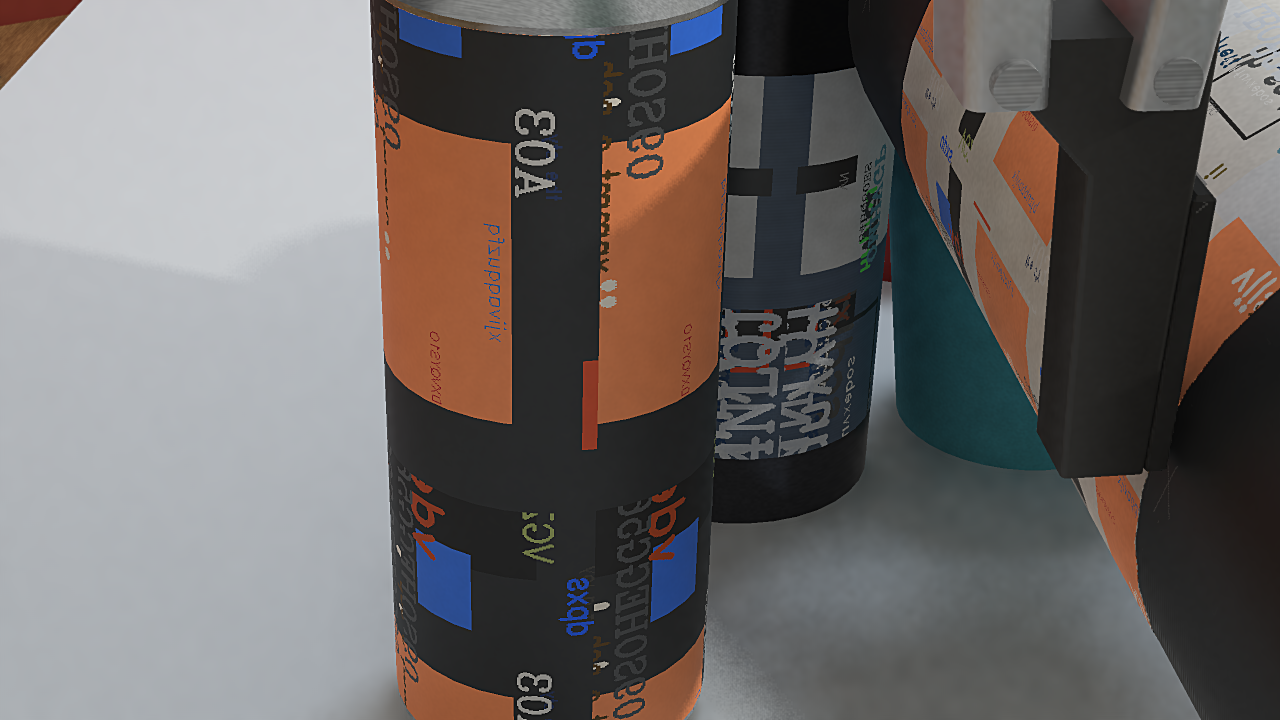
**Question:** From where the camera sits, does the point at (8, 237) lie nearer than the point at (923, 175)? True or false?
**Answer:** False

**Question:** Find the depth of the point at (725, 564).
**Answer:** 15.1 inches

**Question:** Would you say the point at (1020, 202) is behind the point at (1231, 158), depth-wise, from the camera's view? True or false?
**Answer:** True

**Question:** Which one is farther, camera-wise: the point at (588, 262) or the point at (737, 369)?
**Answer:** The point at (737, 369)

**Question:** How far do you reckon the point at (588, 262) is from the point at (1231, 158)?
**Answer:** 3.7 inches

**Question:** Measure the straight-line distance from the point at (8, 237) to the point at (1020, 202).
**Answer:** 12.8 inches

